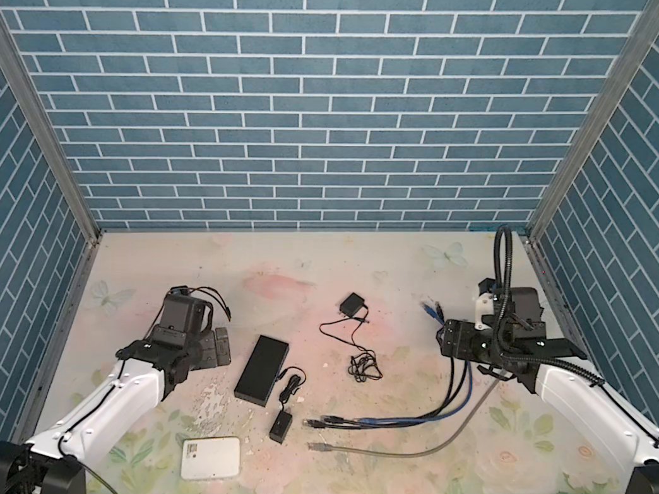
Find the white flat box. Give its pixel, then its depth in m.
(201, 457), 0.844 m
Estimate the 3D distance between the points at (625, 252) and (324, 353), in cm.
64.7
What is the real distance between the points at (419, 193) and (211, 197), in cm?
53.3
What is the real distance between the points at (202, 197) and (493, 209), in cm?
76.6
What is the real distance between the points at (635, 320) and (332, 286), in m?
0.62
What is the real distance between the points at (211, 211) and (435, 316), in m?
0.63
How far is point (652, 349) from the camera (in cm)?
87.1
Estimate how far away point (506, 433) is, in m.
0.90
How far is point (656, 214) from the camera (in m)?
0.86
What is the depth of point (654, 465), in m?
0.44
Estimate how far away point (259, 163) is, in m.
1.11
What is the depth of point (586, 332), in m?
1.08
